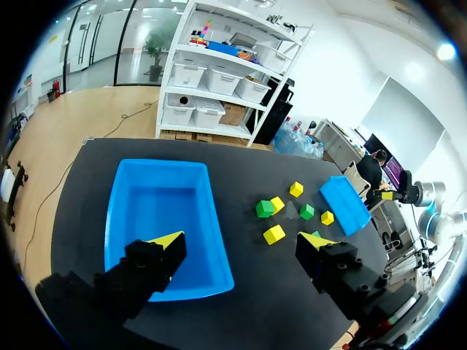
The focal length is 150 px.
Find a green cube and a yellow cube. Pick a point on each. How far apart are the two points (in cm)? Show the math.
Green cube: pixel (265, 208), depth: about 33.8 cm
Yellow cube: pixel (274, 233), depth: about 30.2 cm
Gap across the image: about 5.1 cm
Depth gap = 33.8 - 30.2 = 3.6 cm
Straight-line distance = sqrt(gap across the image^2 + depth gap^2) = sqrt(5.1^2 + 3.6^2) = 6.2 cm
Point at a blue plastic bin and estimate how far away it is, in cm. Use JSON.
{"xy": [338, 191], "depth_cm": 46.4}
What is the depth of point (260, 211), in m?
0.345
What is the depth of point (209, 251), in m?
0.235
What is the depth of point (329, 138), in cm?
269.0
